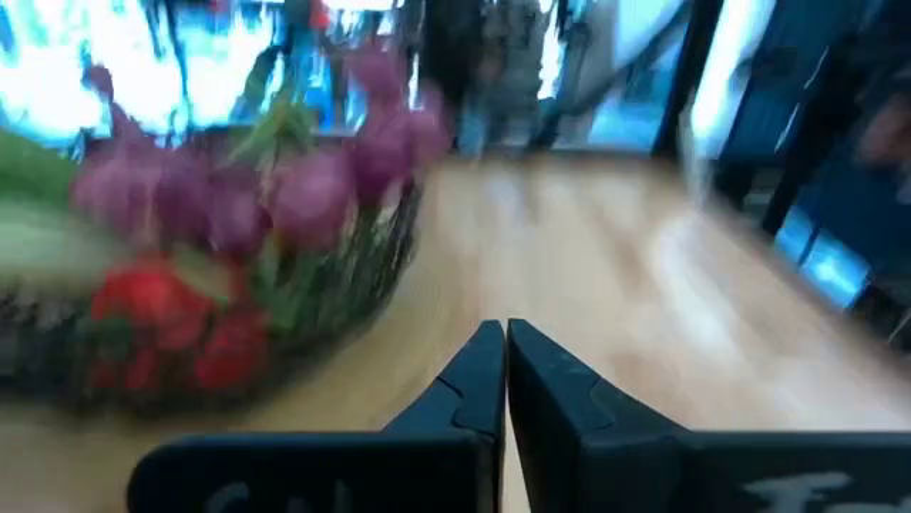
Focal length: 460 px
(1) Is the red pepper at column 232, row 361 more than 20 mm wide, edge to edge? Reply YES or NO.
Solution: YES
